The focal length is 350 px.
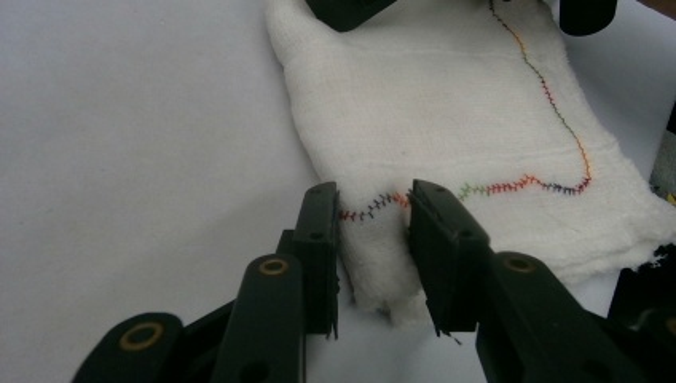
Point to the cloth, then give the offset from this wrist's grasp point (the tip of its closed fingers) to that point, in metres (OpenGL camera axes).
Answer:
(447, 102), offset (0.031, 0.041, -0.017)

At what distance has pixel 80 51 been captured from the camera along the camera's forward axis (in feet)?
0.381

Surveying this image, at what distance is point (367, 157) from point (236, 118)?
0.171ft

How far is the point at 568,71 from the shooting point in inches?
6.60

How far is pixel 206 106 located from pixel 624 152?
19.8 centimetres

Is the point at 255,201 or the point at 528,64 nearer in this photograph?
the point at 255,201

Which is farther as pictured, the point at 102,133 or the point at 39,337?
the point at 102,133

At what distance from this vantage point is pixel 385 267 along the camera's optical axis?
0.088 metres

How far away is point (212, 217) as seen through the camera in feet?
0.350

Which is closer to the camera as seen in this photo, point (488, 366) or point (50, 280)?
point (488, 366)

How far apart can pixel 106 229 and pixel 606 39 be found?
0.277 meters

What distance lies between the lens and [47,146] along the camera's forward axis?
102 millimetres

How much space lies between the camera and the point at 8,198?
0.094m

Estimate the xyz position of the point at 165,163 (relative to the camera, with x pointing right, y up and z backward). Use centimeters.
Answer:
(-5.5, 0.9, -10.9)

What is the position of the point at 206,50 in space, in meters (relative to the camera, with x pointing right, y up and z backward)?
(-0.050, 0.053, -0.130)

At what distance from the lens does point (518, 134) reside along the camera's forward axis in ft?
0.455

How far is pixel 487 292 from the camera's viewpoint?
66 millimetres

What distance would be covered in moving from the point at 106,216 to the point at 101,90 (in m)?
0.044
